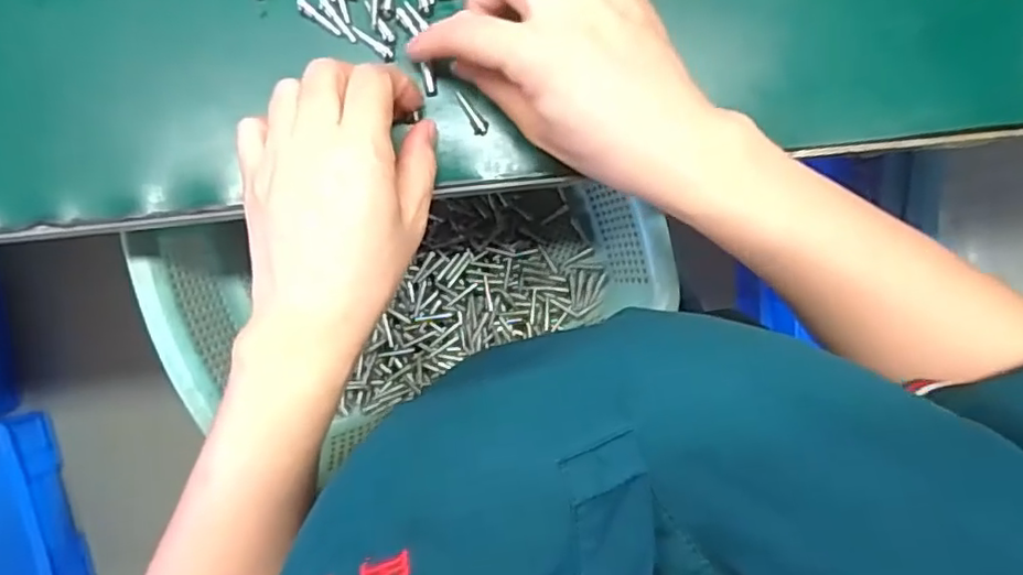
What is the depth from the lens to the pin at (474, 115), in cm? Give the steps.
Edges: (460, 90), (482, 135)
Actual span parallel to the image plane ≈ 2.5 cm
Span in the image = √((482 - 460)² + (135 - 90)²) = 50 px
Focal length ≈ 670 px
Depth = focal length · actual span / span in the image = 670 · 2.5 / 50 = 33.5 cm
